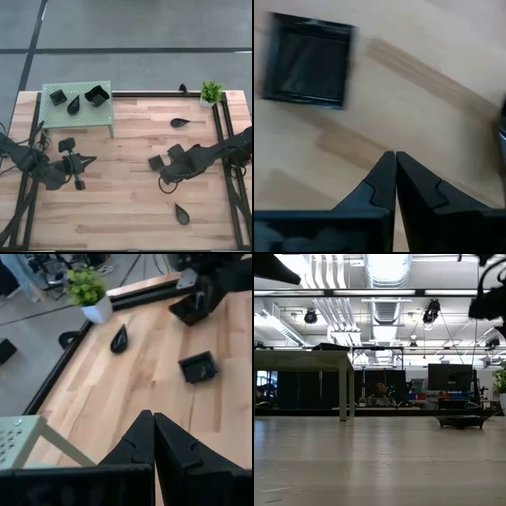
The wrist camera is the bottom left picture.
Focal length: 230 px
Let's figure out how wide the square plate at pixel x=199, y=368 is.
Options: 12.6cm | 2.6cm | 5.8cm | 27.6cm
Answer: 5.8cm
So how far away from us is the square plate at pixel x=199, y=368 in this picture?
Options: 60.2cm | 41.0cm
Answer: 41.0cm
